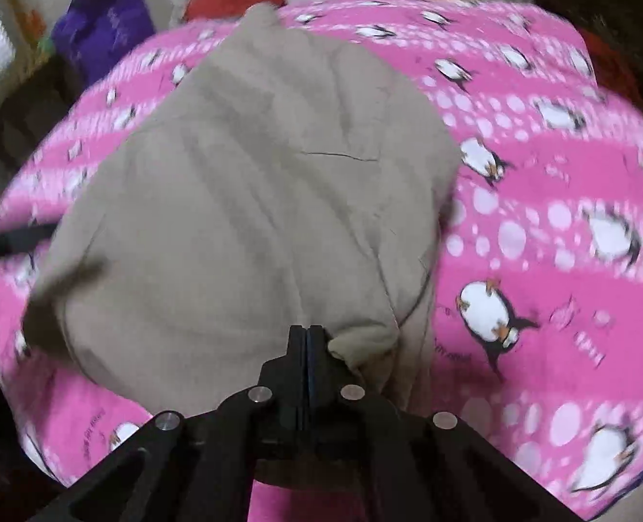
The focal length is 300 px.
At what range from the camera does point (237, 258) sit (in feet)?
0.451

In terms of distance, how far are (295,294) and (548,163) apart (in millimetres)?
217

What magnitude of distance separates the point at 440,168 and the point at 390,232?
0.053 meters

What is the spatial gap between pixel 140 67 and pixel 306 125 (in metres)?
0.434

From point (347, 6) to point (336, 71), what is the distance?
306 mm

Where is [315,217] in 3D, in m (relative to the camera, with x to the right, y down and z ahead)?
(-0.003, -0.022, 0.148)

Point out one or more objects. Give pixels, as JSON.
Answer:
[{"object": "purple bag", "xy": [105, 24]}]

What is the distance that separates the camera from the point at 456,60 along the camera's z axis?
0.823 ft

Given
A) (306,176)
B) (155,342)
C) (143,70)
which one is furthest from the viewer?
(143,70)

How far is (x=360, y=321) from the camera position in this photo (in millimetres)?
125

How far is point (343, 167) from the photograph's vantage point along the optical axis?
161 mm

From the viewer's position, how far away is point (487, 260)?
16.1cm

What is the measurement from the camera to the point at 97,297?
0.133m

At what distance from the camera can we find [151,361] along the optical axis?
4.86 inches

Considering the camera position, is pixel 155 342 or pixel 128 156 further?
pixel 128 156

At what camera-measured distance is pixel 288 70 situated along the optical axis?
0.635 feet

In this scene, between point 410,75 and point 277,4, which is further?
point 277,4

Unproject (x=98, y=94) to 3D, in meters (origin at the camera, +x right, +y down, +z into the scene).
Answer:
(-0.439, -0.335, 0.399)
